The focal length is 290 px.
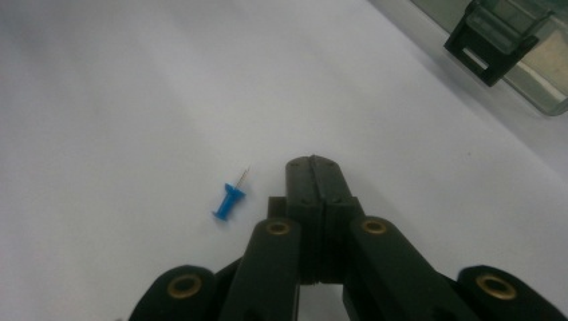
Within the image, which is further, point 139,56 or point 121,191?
point 139,56

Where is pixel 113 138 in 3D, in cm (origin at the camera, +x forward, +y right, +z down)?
(13.1, -7.7, -1.0)

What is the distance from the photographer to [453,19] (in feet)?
0.412

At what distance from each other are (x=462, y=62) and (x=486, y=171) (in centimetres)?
4.8

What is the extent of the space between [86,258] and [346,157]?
0.363 ft

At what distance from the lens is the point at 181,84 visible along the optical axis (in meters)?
0.138

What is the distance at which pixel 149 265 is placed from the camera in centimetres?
11.1

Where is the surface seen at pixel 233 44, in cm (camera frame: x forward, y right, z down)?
(14.5, -2.5, -5.8)

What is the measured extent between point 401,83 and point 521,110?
50 mm

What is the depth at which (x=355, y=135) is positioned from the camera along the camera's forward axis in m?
0.123

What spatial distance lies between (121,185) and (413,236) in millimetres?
119

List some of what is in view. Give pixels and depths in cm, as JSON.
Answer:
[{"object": "blue pushpin", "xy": [229, 201], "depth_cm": 11.5}]

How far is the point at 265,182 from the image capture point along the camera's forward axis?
11.9 centimetres

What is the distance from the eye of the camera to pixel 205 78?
13.9 cm

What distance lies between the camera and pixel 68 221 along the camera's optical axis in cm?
11.9

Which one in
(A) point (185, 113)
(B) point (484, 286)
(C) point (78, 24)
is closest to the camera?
(B) point (484, 286)

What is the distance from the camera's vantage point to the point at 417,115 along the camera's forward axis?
0.124 metres

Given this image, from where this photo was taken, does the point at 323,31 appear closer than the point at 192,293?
No
